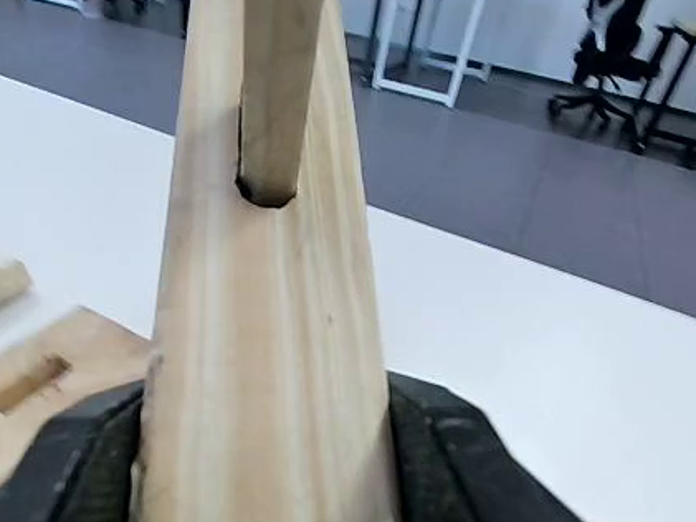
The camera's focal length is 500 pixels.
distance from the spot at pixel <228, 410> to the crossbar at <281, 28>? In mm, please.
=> 56
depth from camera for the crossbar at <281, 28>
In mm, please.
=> 75
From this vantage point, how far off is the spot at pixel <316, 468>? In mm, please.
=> 72
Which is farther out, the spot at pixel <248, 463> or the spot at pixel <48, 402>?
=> spot at pixel <48, 402>
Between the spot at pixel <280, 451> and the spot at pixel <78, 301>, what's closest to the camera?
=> spot at pixel <280, 451>
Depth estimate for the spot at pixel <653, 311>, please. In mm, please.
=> 362
